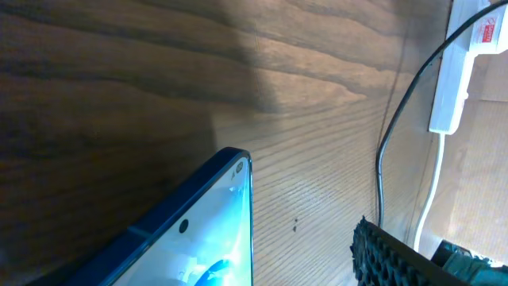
Operator: right of the claw: the phone at pixel column 186, row 245?
Robot: no
Operator: Could you estimate how far the phone at pixel column 186, row 245 is from the camera?
Robot: 7 centimetres
